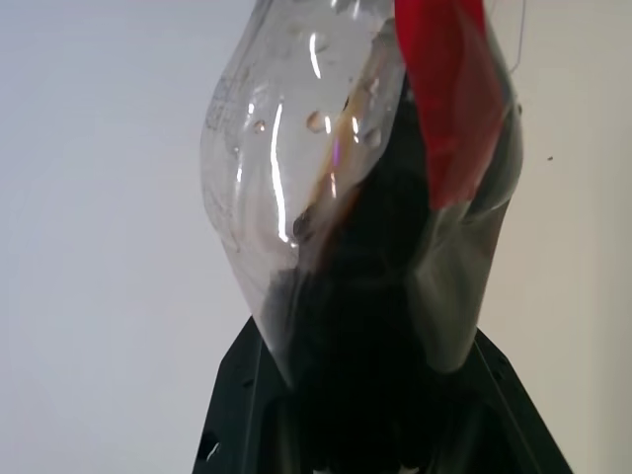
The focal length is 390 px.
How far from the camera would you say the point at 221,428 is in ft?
0.193

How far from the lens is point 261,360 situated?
7.1 centimetres

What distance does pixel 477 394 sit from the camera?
0.067 m

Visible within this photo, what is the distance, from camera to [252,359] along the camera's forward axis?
7.1 centimetres

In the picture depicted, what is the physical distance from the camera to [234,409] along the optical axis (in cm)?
6.2
